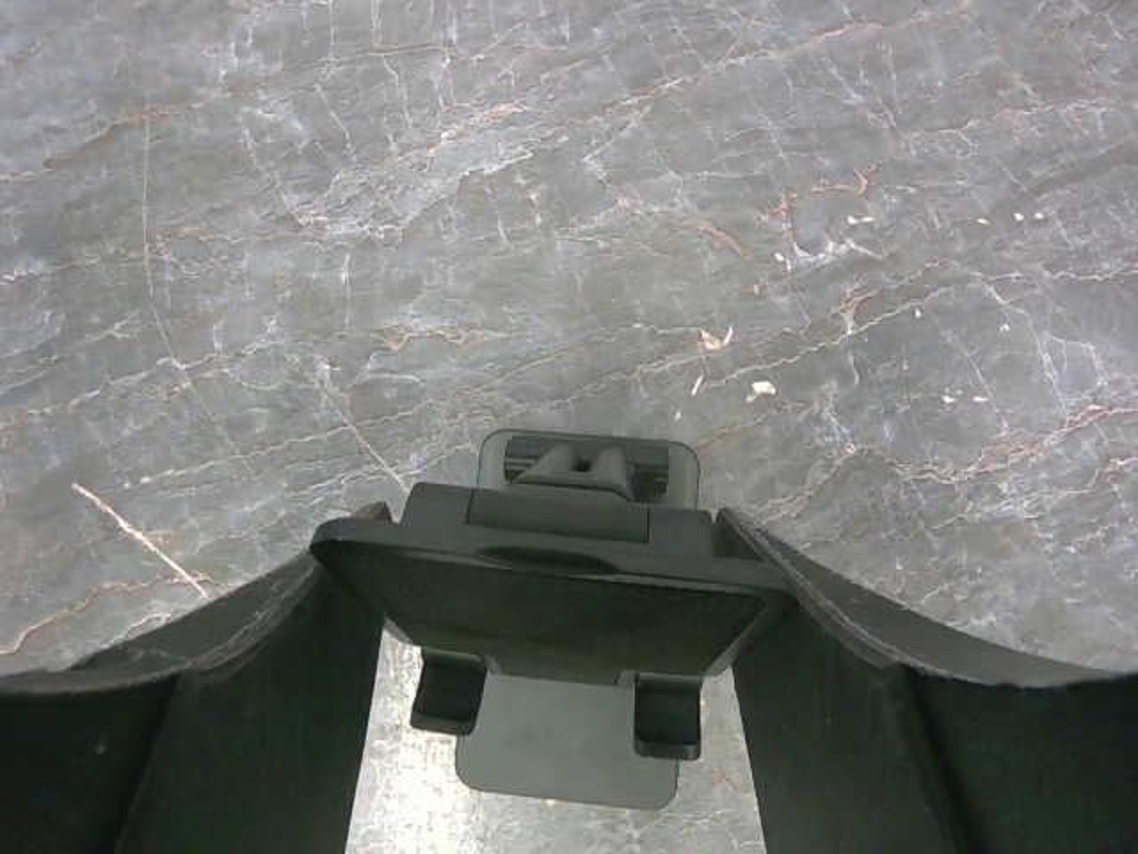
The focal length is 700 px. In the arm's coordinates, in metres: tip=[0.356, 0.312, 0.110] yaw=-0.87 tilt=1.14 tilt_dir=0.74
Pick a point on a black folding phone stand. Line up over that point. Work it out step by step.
Black folding phone stand: at (566, 591)
Spot straight below the gripper: (556, 525)
Gap right in the image ~ 0.005 m
Gap up in the image ~ -0.016 m
Image right, in the arm's axes = (cos(yaw), sin(yaw)) = (cos(-0.87), sin(-0.87)) = (0.645, -0.764)
Image up, in the arm's axes = (-sin(yaw), cos(yaw)) = (0.764, 0.645)
Move = gap right * image right + gap up * image up = 0.005 * (0.645, -0.764) + (-0.016) * (0.764, 0.645) = (-0.009, -0.014) m
Goal = tip + move = (0.356, 0.312) + (-0.009, -0.014) = (0.347, 0.298) m
Distance to move = sqrt((-0.009)**2 + (-0.014)**2) = 0.017 m
Lined up to begin with (within 0.02 m)? 0.017 < 0.02, so yes
